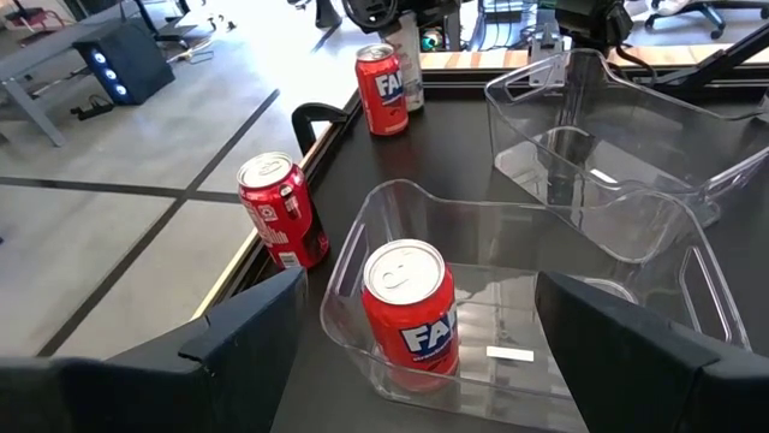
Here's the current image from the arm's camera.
**How wide is the upright red can, for grasping purposes, in centimetres?**
5.9

**The upright red can: how long, in centimetres?**
9.0

